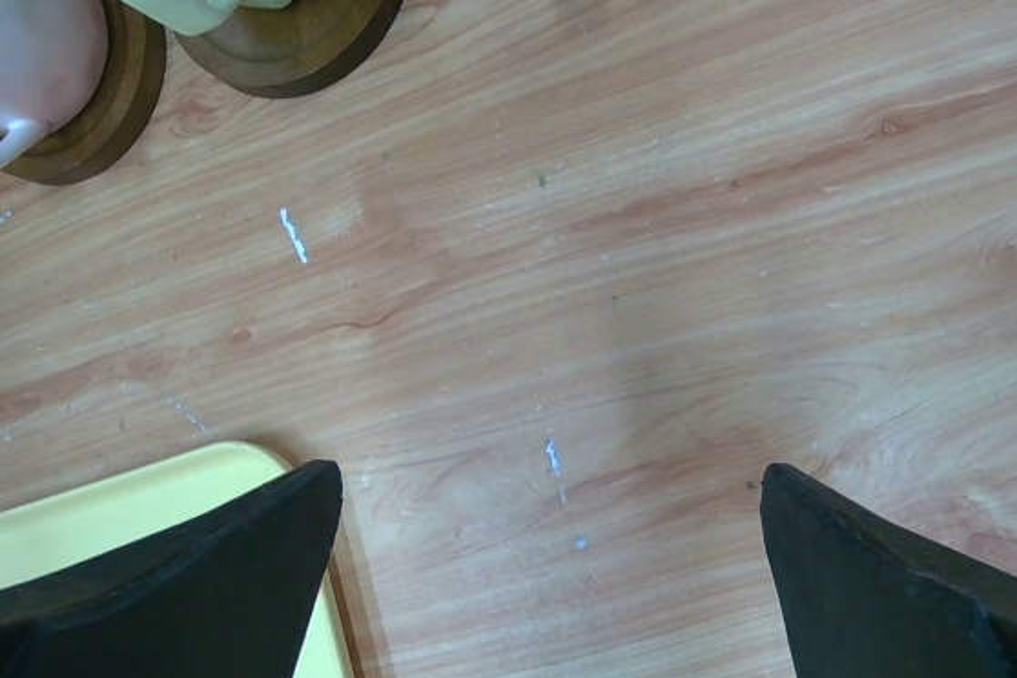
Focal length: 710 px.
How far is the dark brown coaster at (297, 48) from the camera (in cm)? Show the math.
Actual size ≈ 3.5 cm
Edges: (295, 0), (337, 78)
Size in pixels = √((337 − 295)² + (78 − 0)²) = 89 px
Depth = focal length × actual size ÷ size in pixels = 710 × 3.5 ÷ 89 = 27.9 cm
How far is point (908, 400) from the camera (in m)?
0.234
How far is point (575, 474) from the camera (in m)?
0.260
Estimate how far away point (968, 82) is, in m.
0.233
